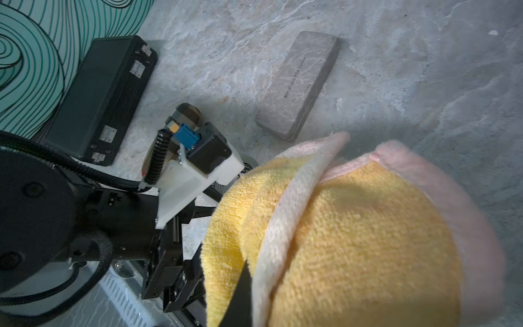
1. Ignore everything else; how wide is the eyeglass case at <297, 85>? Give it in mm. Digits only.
74
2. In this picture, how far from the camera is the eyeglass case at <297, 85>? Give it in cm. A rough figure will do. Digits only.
28
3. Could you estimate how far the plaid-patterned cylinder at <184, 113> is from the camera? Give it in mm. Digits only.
351
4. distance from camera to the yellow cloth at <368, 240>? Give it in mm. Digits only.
71
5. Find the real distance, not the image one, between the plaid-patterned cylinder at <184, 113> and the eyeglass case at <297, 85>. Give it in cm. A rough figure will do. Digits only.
22
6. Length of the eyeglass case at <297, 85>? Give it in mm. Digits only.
169
